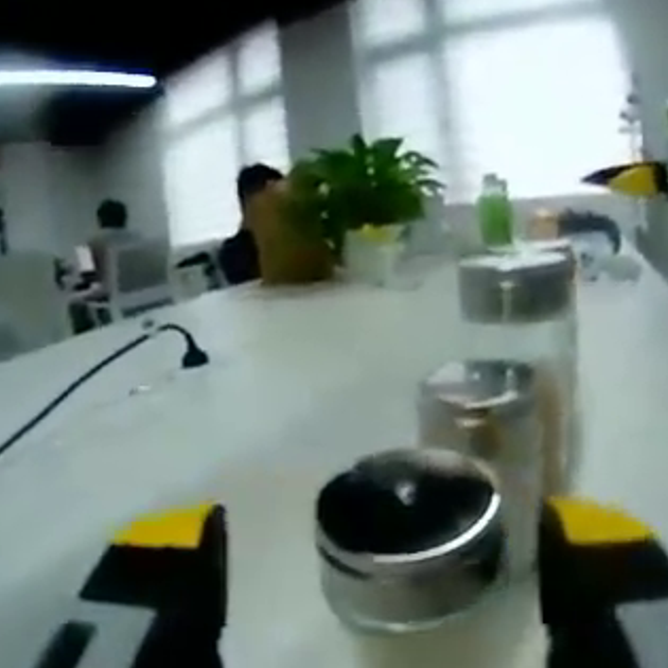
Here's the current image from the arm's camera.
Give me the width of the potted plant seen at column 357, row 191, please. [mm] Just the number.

298

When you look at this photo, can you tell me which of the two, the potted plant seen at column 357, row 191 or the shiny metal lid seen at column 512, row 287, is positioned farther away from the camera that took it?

potted plant

